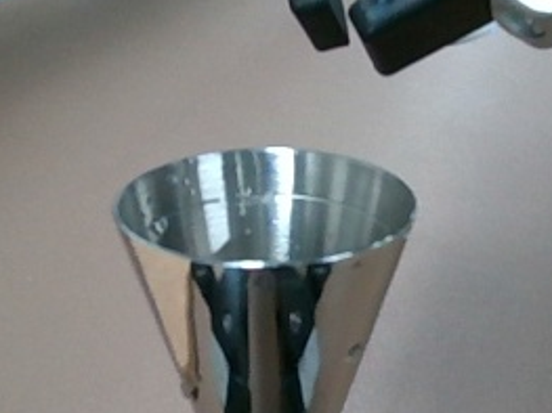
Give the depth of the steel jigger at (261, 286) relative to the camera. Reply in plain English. The depth of the steel jigger at (261, 286) is 11 centimetres.
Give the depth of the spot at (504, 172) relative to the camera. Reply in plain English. The depth of the spot at (504, 172) is 51 centimetres.
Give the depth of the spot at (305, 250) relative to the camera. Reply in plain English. The depth of the spot at (305, 250) is 14 centimetres.
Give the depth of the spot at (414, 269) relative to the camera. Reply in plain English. The depth of the spot at (414, 269) is 41 centimetres.
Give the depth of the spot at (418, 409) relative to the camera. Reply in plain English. The depth of the spot at (418, 409) is 32 centimetres.
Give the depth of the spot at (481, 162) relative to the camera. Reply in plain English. The depth of the spot at (481, 162) is 52 centimetres.
